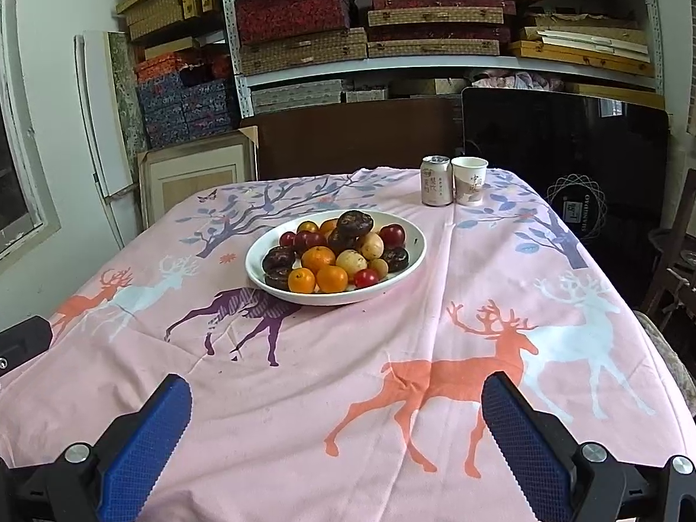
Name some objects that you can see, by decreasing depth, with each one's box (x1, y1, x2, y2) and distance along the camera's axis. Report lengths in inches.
- blue patterned box: [144, 104, 189, 149]; 63.1 in
- framed picture: [138, 131, 256, 228]; 61.2 in
- red box: [367, 23, 511, 44]; 46.2 in
- black television: [462, 87, 669, 305]; 44.9 in
- beverage can: [420, 156, 453, 207]; 25.8 in
- white paper cup: [452, 156, 488, 205]; 25.0 in
- red cherry tomato: [379, 224, 406, 248]; 20.7 in
- orange fruit: [301, 246, 336, 274]; 18.7 in
- red cherry tomato: [354, 268, 379, 288]; 17.6 in
- orange fruit: [288, 268, 315, 294]; 17.5 in
- orange fruit: [316, 265, 349, 294]; 17.4 in

